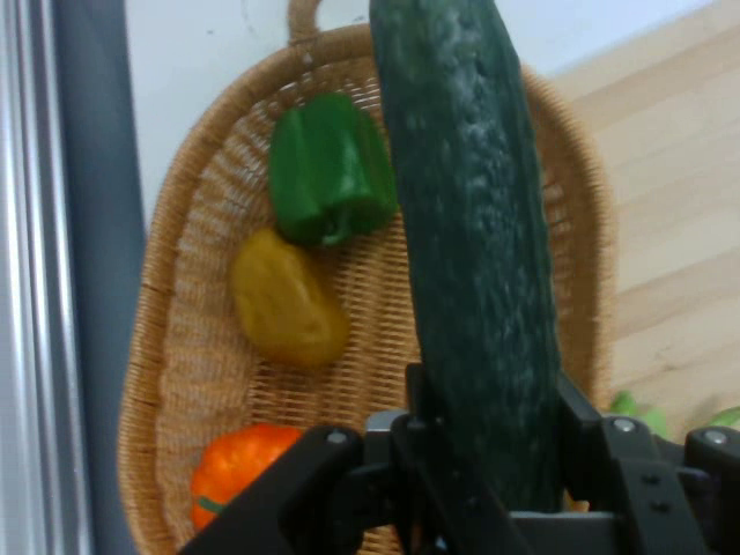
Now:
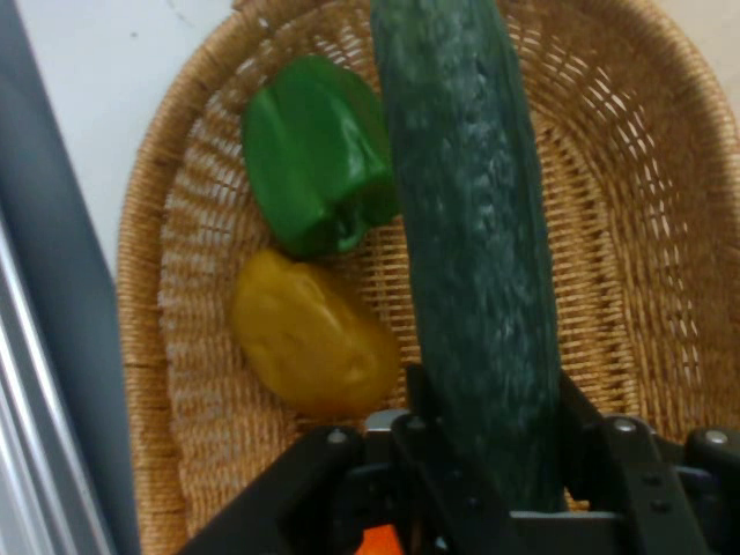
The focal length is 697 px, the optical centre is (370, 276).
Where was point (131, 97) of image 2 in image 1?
[196, 81]
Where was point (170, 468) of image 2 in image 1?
[155, 371]
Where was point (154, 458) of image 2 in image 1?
[145, 359]
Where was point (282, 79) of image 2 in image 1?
[312, 105]
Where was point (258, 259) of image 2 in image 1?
[261, 234]
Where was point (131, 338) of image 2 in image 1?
[151, 266]
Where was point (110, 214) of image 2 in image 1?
[157, 170]
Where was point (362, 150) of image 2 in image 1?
[356, 174]
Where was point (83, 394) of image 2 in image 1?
[93, 309]
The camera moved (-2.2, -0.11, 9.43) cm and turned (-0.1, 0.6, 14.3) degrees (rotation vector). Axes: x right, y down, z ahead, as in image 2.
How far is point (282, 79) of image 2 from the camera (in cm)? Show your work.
In image 1: (312, 105)
Lens distortion: small
Without the rotation = (312, 105) rotated by (0.1, -0.6, -14.3) degrees = (264, 124)
Disparity in y = 124 - 79 = 45 px
Pixels from centre = 124 - 276 = -152 px
Depth = (focal length * move down - pixels from centre * move ahead) / disparity = (697 * (-0.11) - (-152) * 9.43) / 45 = (-76.67 - (-1433.36)) / 45 = 1356.69 / 45 = 30.1 cm
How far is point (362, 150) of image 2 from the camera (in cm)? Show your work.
In image 1: (356, 174)
Lens distortion: small
Without the rotation = (356, 174) rotated by (0.1, -0.6, -14.3) degrees = (324, 180)
Disparity in x = 324 - 362 = -38 px
Pixels from centre = 324 - 370 = -46 px
Depth = (focal length * move right - pixels from centre * move ahead) / disparity = (697 * (-2.2) - (-46) * 9.43) / (-38) = (-1533.4 - (-433.78)) / (-38) = -1099.62 / (-38) = 28.9 cm
